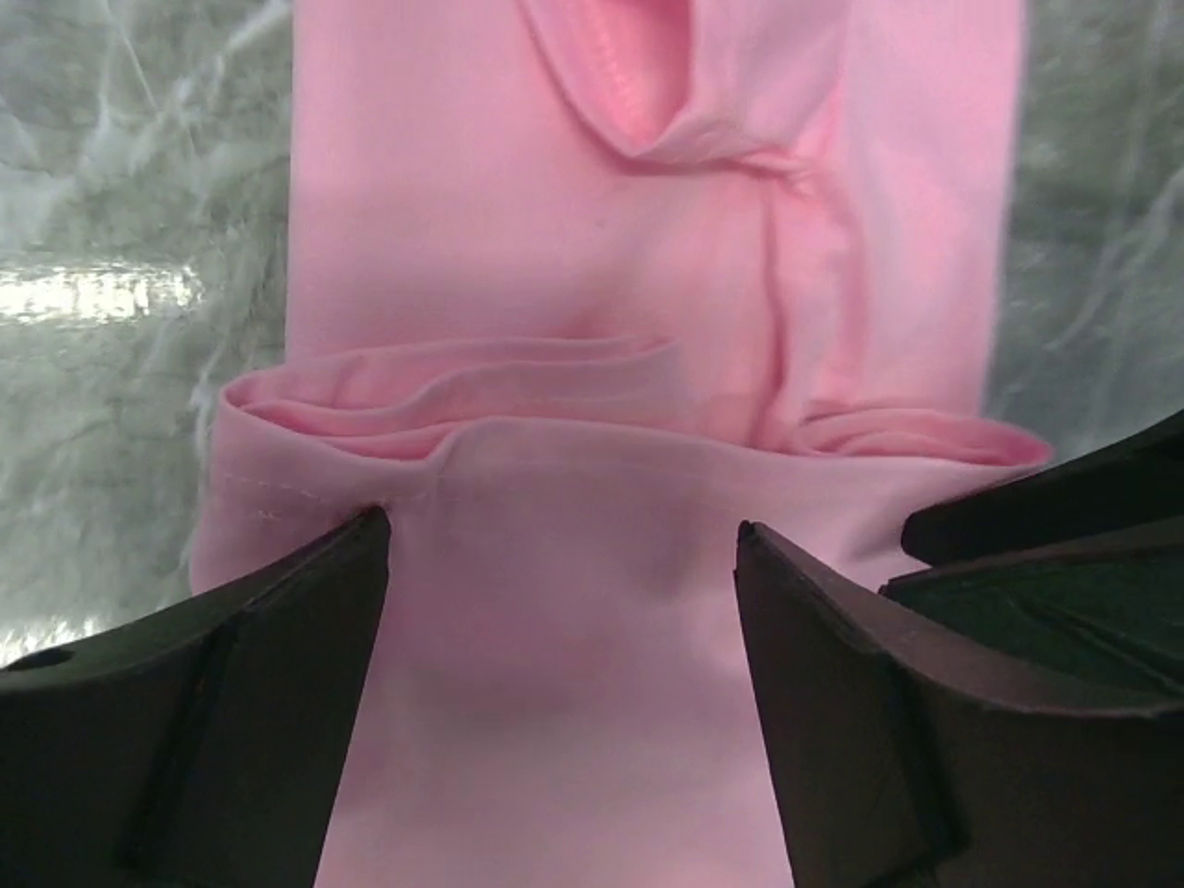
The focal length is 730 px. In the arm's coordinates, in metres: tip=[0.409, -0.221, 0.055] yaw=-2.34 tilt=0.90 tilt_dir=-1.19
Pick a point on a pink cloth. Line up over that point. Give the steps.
Pink cloth: pixel (642, 263)
Spot straight below the gripper: (517, 515)
Offset right in the image ≈ 0.035 m
Offset up in the image ≈ 0.062 m
Image right, in the arm's axes = (cos(yaw), sin(yaw)) = (cos(-2.34), sin(-2.34)) = (-0.696, -0.718)
Image up, in the arm's axes = (-sin(yaw), cos(yaw)) = (0.718, -0.696)
Move = offset right · image right + offset up · image up = 0.035 · (-0.696, -0.718) + 0.062 · (0.718, -0.696) = (0.020, -0.068) m
Goal = tip + move = (0.409, -0.221) + (0.020, -0.068) = (0.429, -0.289) m
Length of the move = √(0.020² + (-0.068)²) = 0.071 m
Lined up before the move (within 0.02 m)? 0.071 ≥ 0.02, so no
